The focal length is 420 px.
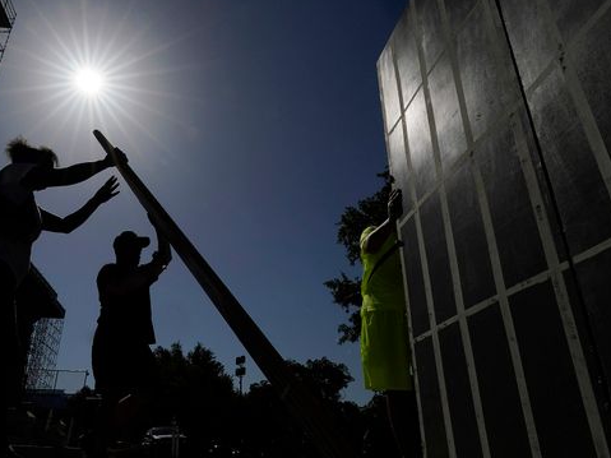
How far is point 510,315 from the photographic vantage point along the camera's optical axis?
1.86 metres

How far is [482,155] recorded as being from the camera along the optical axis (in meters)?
2.11

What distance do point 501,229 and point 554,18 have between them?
0.82 m

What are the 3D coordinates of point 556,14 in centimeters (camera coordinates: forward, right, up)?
(170, 91, 79)

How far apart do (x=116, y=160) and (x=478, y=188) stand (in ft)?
6.80

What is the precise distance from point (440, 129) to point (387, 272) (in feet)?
3.58

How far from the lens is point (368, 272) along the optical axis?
324 cm

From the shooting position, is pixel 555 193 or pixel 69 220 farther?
pixel 69 220

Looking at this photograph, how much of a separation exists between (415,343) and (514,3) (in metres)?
1.85

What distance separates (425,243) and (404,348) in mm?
763

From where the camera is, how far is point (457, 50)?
2.41 meters

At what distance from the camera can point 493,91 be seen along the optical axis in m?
2.06

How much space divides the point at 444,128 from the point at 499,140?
550 mm

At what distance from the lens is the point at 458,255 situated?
7.47 ft

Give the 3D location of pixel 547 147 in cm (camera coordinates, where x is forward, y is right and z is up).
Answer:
(169, 88, 30)

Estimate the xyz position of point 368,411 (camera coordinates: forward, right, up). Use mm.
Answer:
(21002, 2956, -8869)

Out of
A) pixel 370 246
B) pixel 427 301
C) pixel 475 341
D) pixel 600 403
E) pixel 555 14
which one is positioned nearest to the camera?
pixel 600 403

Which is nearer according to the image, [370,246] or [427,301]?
[427,301]

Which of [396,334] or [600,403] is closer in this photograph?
[600,403]

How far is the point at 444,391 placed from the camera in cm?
232

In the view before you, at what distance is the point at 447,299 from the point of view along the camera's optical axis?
92.9 inches

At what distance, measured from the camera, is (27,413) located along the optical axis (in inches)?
300

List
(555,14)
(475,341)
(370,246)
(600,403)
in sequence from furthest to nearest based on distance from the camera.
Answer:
(370,246) → (475,341) → (555,14) → (600,403)
